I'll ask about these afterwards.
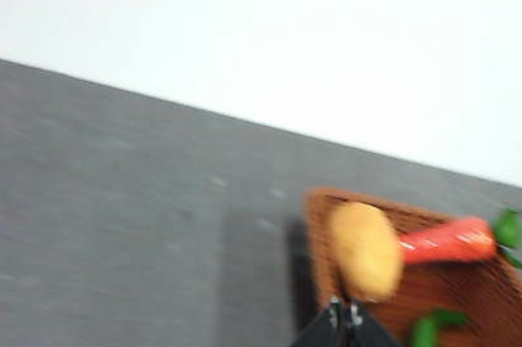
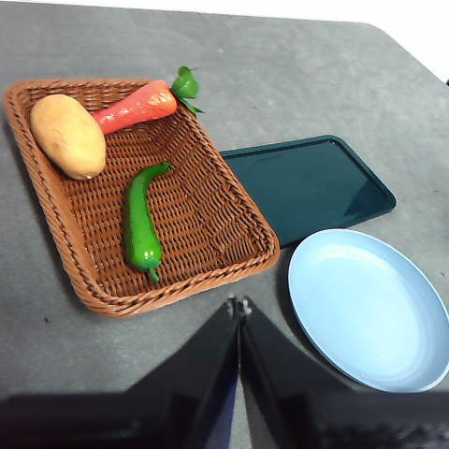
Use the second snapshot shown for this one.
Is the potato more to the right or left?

left

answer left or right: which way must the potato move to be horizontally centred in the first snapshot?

left

